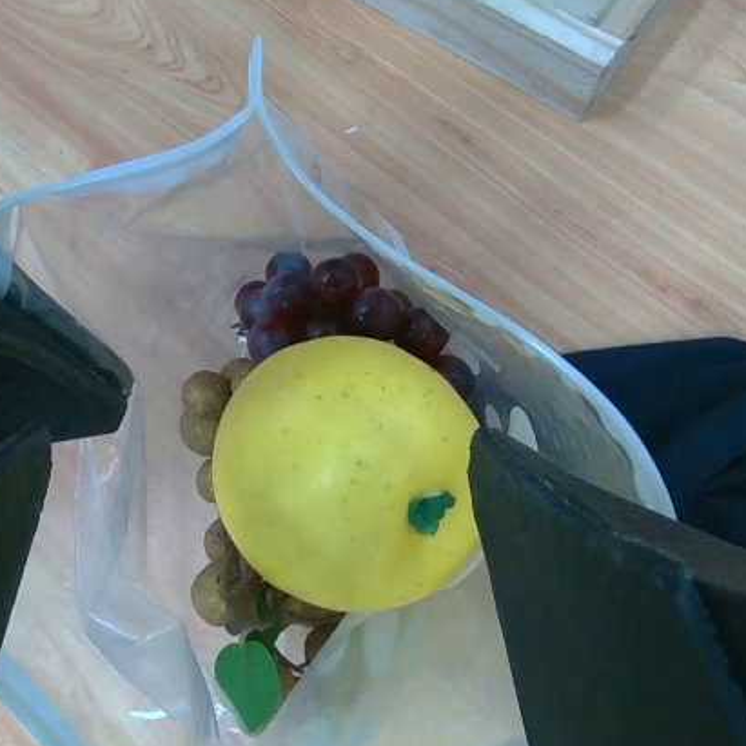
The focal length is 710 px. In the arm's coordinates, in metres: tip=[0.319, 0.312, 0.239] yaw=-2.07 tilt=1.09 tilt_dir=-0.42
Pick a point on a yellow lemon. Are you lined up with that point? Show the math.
Yellow lemon: at (342, 438)
Where the gripper would land if lowered vertically: (283, 457)
Error right in the image ≈ 0.015 m
Error up in the image ≈ 0.005 m
Image right, in the arm's axes = (cos(yaw), sin(yaw)) = (cos(-2.07), sin(-2.07)) = (-0.479, -0.878)
Image up, in the arm's axes = (-sin(yaw), cos(yaw)) = (0.878, -0.479)
Move = error right * image right + error up * image up = 0.015 * (-0.479, -0.878) + 0.005 * (0.878, -0.479) = (-0.003, -0.016) m
New position = tip + move = (0.319, 0.312) + (-0.003, -0.016) = (0.316, 0.296) m
Distance to move = sqrt((-0.003)^2 + (-0.016)^2) = 0.016 m
Lined up (within 0.02 m)? 0.016 < 0.02, so yes
